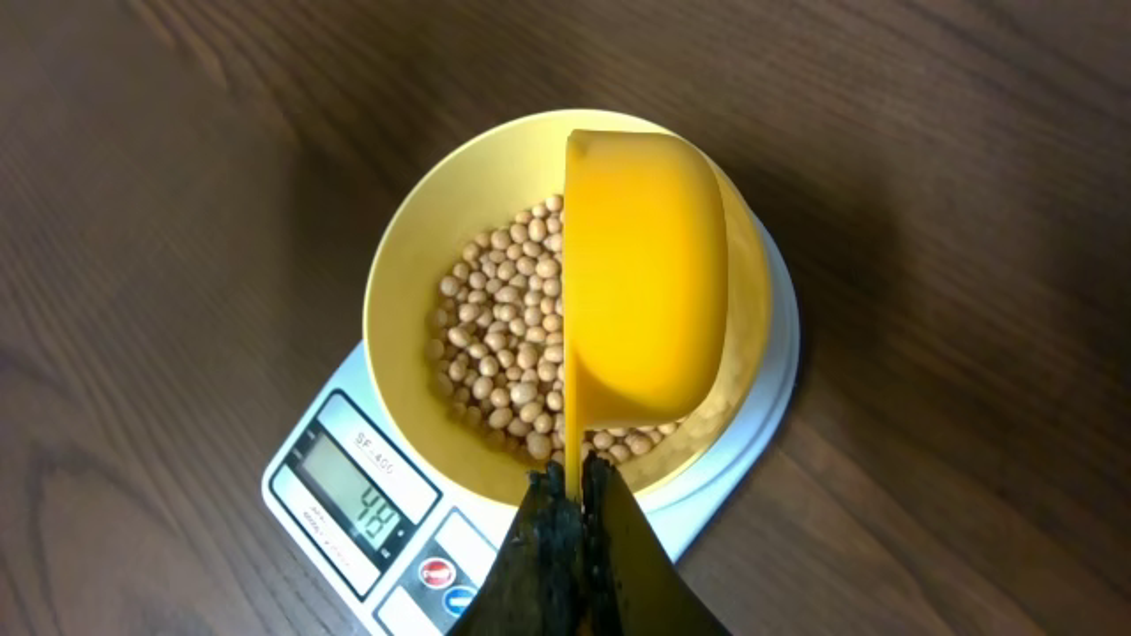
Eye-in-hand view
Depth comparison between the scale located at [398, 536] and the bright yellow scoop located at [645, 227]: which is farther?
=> scale
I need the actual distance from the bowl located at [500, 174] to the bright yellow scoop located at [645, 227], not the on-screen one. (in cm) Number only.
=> 10.6
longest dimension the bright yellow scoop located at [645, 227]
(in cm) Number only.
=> 5.7
